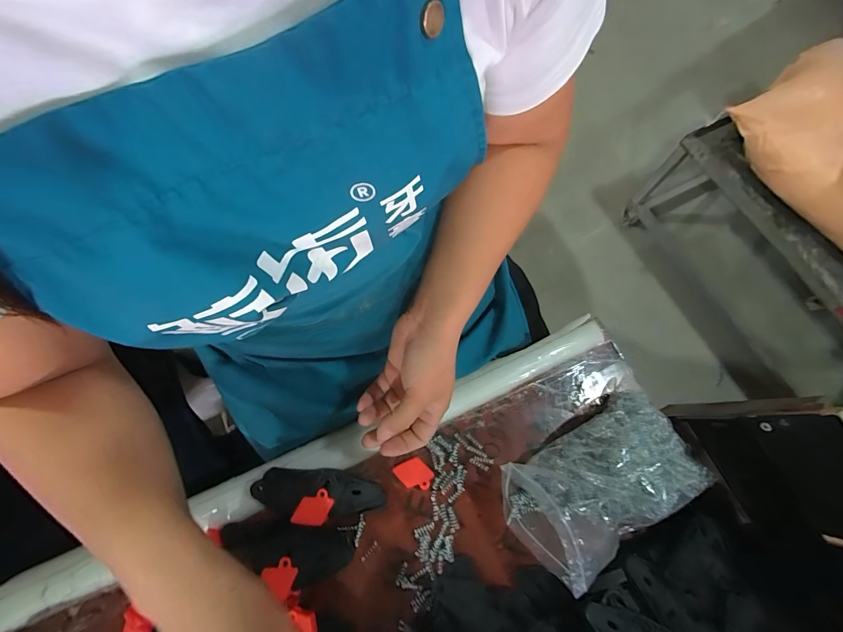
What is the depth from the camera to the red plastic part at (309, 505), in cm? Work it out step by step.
Edge pixels: (291, 522), (334, 499)
Real size across the line of sight ~ 4.8 cm
Size in the image = sqrt((334 - 291)**2 + (522 - 499)**2) = 49 px
Focal length ~ 360 px
Depth = focal length * real size / size in the image = 360 * 4.8 / 49 = 35.3 cm
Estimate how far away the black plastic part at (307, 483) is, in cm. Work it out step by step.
Edge pixels: (250, 489), (385, 493)
Real size across the line of sight ~ 13.8 cm
Size in the image = sqrt((385 - 250)**2 + (493 - 489)**2) = 135 px
Depth = focal length * real size / size in the image = 360 * 13.8 / 135 = 36.8 cm
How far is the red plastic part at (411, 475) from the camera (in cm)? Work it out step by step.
Edge pixels: (401, 462), (428, 489)
Real size across the line of sight ~ 4.2 cm
Size in the image = sqrt((428 - 401)**2 + (489 - 462)**2) = 38 px
Depth = focal length * real size / size in the image = 360 * 4.2 / 38 = 39.8 cm
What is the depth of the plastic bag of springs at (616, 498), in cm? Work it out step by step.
Edge pixels: (525, 546), (671, 423)
Real size across the line of sight ~ 18.9 cm
Size in the image = sqrt((671 - 525)**2 + (546 - 423)**2) = 191 px
Depth = focal length * real size / size in the image = 360 * 18.9 / 191 = 35.6 cm
